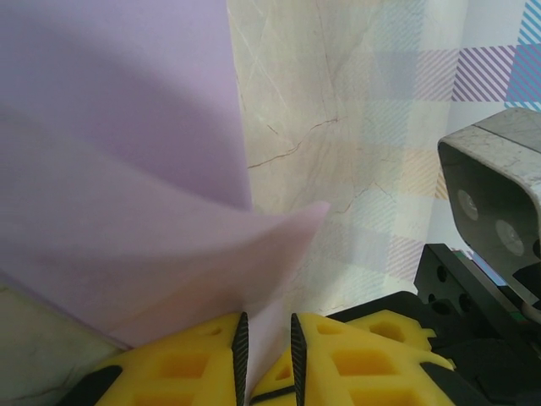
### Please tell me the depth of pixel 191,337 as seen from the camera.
Roughly 7 cm.

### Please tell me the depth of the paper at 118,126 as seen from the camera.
Roughly 6 cm.

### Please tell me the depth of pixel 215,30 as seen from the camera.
Roughly 8 cm.

